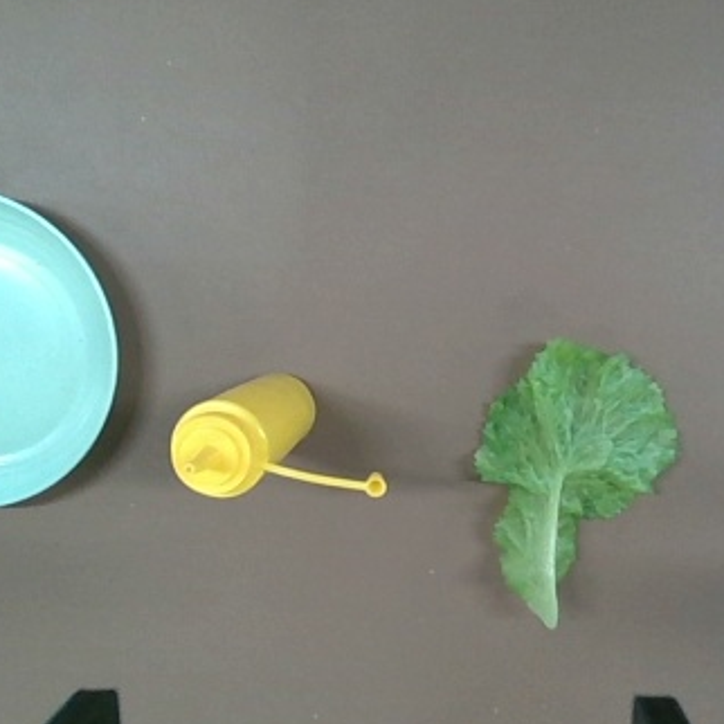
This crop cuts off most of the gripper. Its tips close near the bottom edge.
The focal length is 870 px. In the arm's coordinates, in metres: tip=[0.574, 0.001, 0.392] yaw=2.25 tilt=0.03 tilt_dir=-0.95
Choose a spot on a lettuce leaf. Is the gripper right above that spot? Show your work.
Lettuce leaf: pixel (578, 439)
Going straight down, the gripper lands at: (440, 422)
Error right in the image ≈ 0.086 m
Error up in the image ≈ -0.009 m
Image right, in the arm's axes = (cos(yaw), sin(yaw)) = (cos(2.25), sin(2.25)) = (-0.628, 0.778)
Image up, in the arm's axes = (-sin(yaw), cos(yaw)) = (-0.778, -0.628)
Move = error right · image right + error up · image up = 0.086 · (-0.628, 0.778) + (-0.009) · (-0.778, -0.628) = (-0.047, 0.073) m
New position = tip + move = (0.574, 0.001) + (-0.047, 0.073) = (0.527, 0.074) m
Distance to move = √((-0.047)² + 0.073²) = 0.087 m
Lined up (within 0.02 m)? 0.087 ≥ 0.02, so no
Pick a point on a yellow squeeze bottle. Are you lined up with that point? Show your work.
Yellow squeeze bottle: pixel (234, 439)
Going straight down, the gripper lands at: (440, 422)
Error right in the image ≈ -0.092 m
Error up in the image ≈ 0.014 m
Image right, in the arm's axes = (cos(yaw), sin(yaw)) = (cos(2.25), sin(2.25)) = (-0.628, 0.778)
Image up, in the arm's axes = (-sin(yaw), cos(yaw)) = (-0.778, -0.628)
Move = error right · image right + error up · image up = -0.092 · (-0.628, 0.778) + 0.014 · (-0.778, -0.628) = (0.047, -0.080) m
New position = tip + move = (0.574, 0.001) + (0.047, -0.080) = (0.621, -0.079) m
Distance to move = √(0.047² + (-0.080)²) = 0.093 m
Lined up (within 0.02 m)? 0.093 ≥ 0.02, so no
